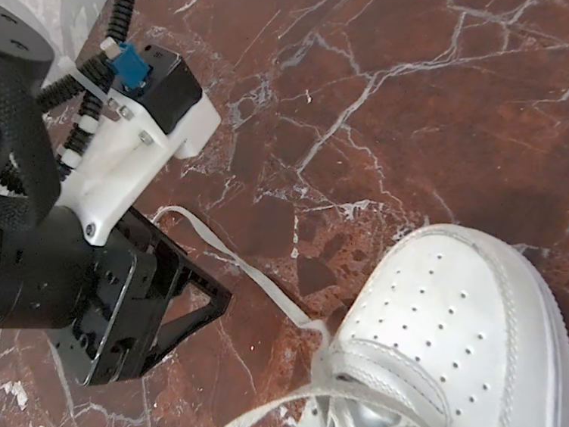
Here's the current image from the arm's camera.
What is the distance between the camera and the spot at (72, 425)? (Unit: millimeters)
Approximately 398 millimeters.

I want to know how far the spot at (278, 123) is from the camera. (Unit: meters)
Approximately 0.384 meters.

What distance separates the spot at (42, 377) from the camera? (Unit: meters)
Approximately 0.442 meters.

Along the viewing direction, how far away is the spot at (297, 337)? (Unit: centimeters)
Approximately 31.2 centimeters.

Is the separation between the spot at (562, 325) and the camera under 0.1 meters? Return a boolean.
False

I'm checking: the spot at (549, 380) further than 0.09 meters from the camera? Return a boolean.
True

